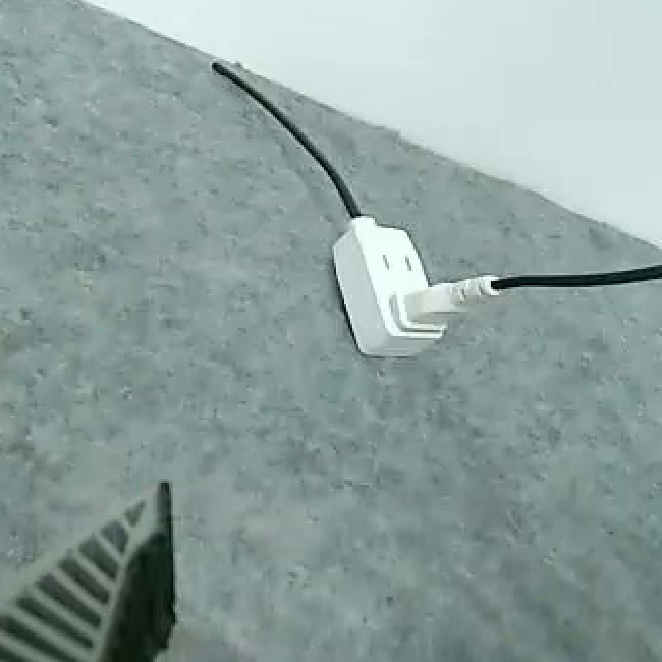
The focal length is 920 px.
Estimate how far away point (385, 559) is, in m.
0.284
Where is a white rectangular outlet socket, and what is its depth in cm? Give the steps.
Position in the image: (377, 261)
Edges: (361, 219), (407, 356)
Span in the image = √((407 - 361)² + (356 - 219)²) = 145 px
Real span ≈ 5.7 cm
Depth = focal length · real span / span in the image = 920 · 5.7 / 145 = 36.2 cm
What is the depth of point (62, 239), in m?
0.309
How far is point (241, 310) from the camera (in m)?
0.331
